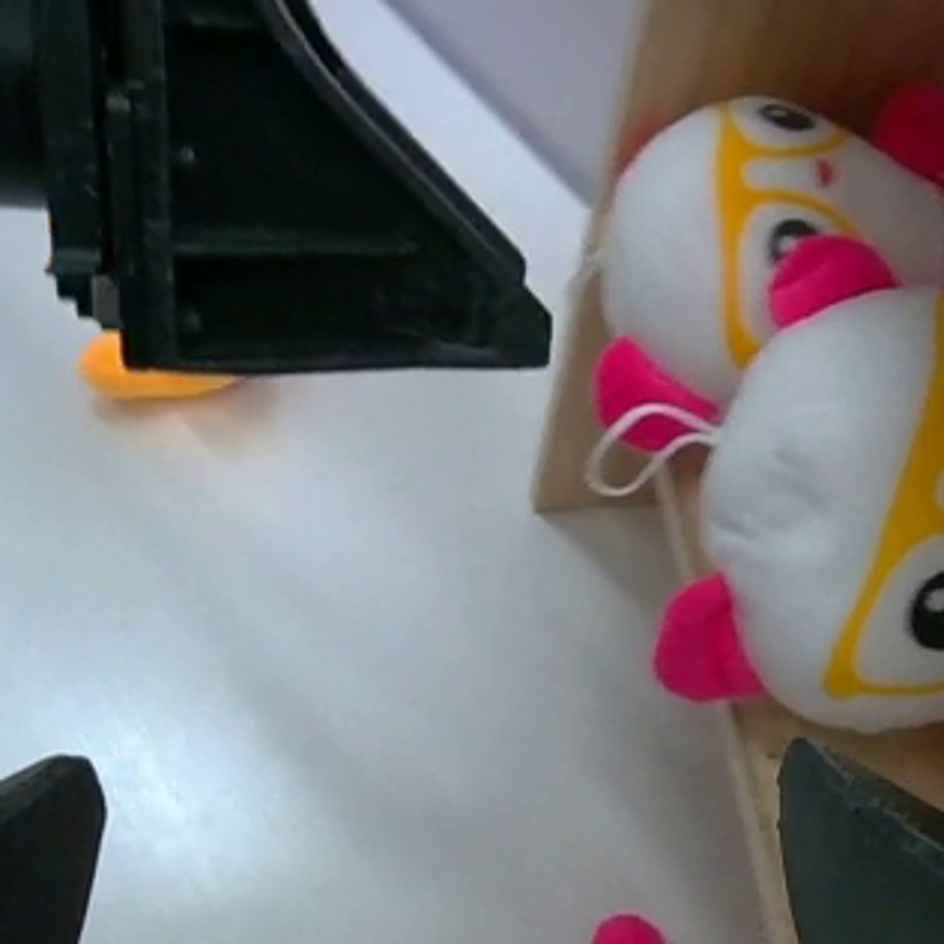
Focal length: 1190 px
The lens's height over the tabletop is fifty-four centimetres.
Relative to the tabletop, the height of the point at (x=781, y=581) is twenty-seven centimetres.
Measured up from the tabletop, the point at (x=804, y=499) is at twenty-nine centimetres.
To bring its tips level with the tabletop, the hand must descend forty centimetres.
